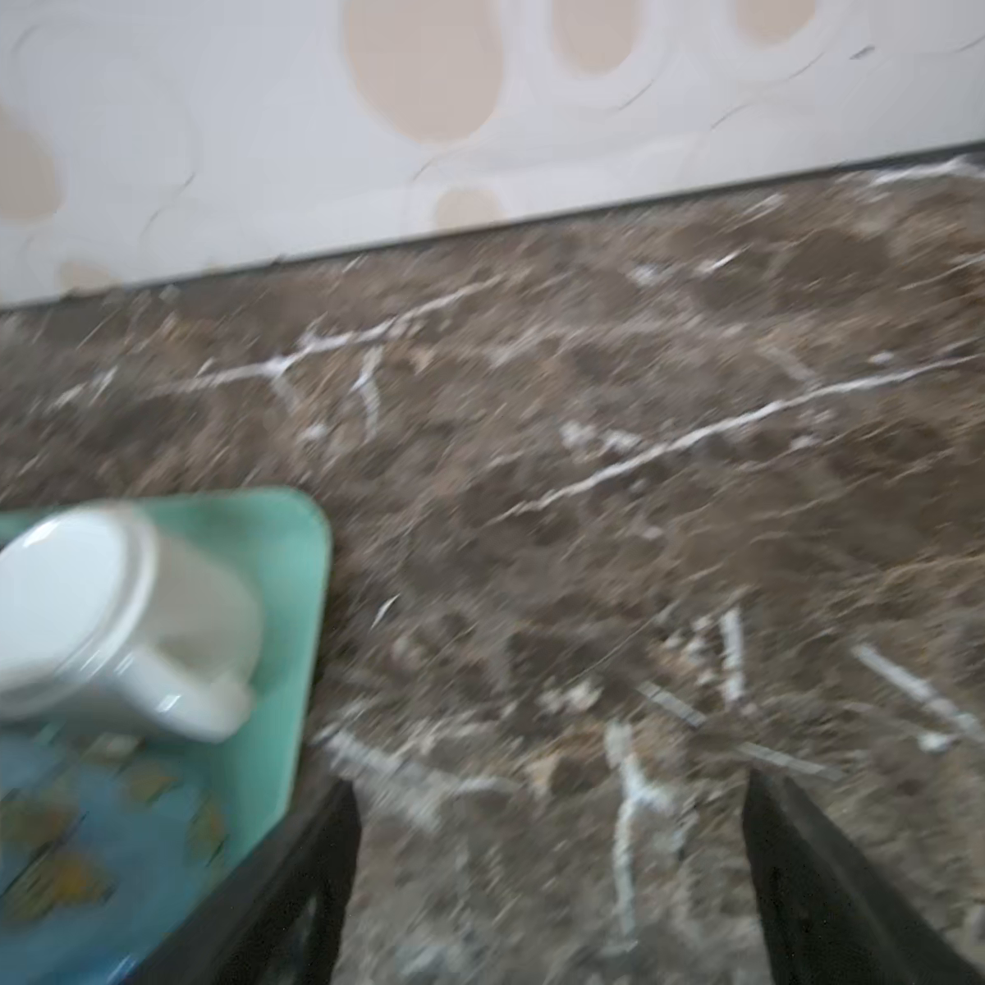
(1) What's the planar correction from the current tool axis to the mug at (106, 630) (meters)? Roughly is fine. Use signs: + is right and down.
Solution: (-0.17, 0.05)
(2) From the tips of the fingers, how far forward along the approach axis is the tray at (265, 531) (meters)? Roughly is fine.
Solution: 0.21
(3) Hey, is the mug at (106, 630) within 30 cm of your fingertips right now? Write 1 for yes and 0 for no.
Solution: 1
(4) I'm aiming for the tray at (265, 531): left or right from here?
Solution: left
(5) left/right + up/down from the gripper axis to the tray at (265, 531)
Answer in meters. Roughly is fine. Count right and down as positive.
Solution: (-0.16, 0.07)
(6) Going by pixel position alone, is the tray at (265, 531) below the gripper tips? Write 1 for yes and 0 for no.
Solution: 0
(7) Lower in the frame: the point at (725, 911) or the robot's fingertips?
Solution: the point at (725, 911)
